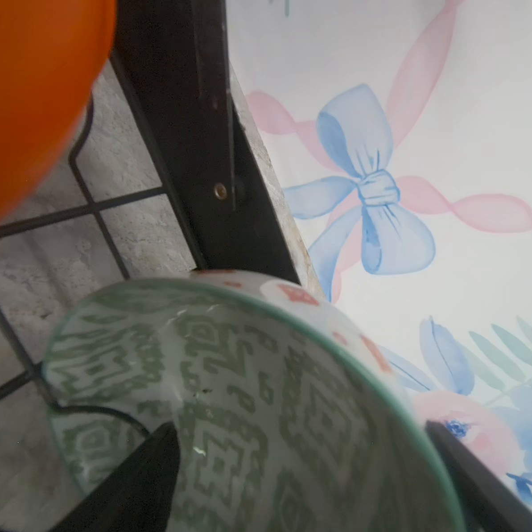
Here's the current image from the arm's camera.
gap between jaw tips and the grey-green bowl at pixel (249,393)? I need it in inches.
1.6 in.

